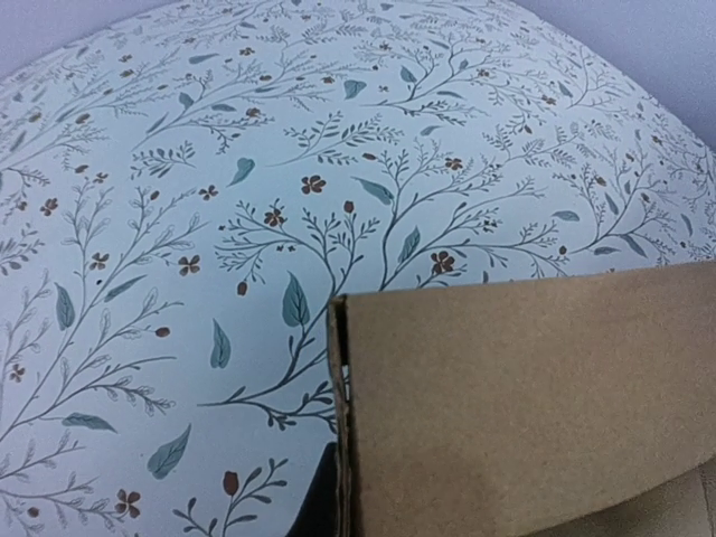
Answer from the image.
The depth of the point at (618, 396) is 6 cm.
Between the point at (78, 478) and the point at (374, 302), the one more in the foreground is the point at (374, 302).
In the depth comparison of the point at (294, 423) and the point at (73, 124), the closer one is the point at (294, 423).
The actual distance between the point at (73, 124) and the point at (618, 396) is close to 40 cm.
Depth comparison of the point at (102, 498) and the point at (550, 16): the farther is the point at (550, 16).
